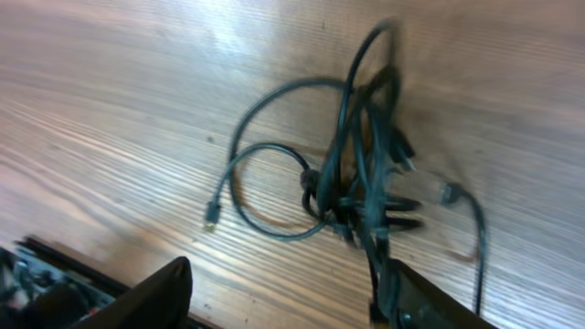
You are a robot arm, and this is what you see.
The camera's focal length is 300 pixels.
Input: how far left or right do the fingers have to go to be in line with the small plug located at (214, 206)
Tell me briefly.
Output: 0.085 m left, approximately.
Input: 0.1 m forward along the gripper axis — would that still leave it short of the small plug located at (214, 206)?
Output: yes
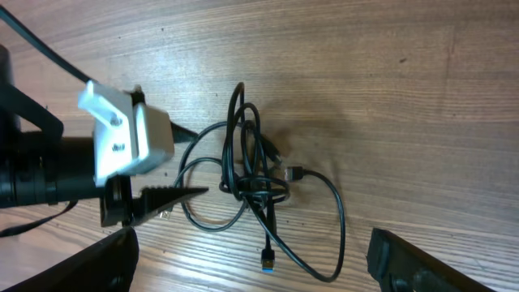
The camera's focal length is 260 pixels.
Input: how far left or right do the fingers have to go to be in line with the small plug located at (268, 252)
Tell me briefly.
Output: 0.011 m right, approximately.
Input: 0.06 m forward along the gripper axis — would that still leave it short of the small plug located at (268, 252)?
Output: yes
